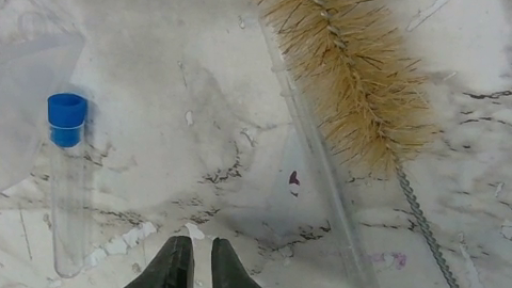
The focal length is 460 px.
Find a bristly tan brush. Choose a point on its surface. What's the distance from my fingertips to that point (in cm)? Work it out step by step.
Where the fingertips would meet: at (201, 248), depth: about 14.9 cm
Bristly tan brush: at (357, 80), depth: about 11.8 cm
Forward = object depth - fingertip depth = 11.8 - 14.9 = -3.1 cm
Right of the fingertips: about 4.1 cm
Down from the fingertips: about -4.7 cm
Total distance = sqrt(forward^2 + right^2 + down^2) = sqrt((-3.1)^2 + 4.1^2 + (-4.7)^2) = 7.0 cm
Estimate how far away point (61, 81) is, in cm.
16.7
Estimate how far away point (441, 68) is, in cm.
11.2
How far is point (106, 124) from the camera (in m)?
0.168
